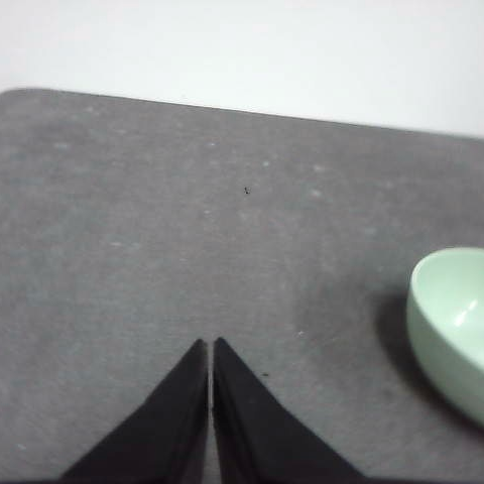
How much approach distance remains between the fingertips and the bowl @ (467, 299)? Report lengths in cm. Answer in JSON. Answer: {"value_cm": 17.8}
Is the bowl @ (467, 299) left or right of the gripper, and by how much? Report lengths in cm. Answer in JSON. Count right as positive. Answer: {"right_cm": 17.5}
